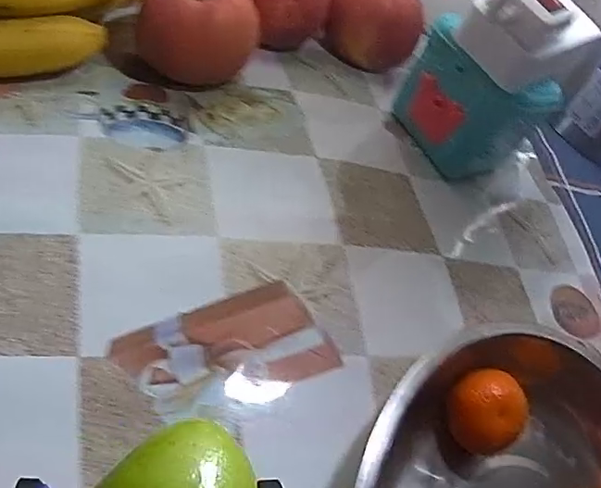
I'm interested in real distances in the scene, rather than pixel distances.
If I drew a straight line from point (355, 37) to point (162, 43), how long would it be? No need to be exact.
About 154 millimeters.
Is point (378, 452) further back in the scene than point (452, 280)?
No.
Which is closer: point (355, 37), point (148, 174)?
Point (148, 174).
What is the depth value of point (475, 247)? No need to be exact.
About 353 millimeters.
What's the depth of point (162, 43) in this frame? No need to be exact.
About 309 millimeters.
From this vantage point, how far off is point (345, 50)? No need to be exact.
About 412 millimeters.
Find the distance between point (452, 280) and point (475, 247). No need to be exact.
About 40 millimeters.
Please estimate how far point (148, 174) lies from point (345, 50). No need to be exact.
About 203 millimeters.
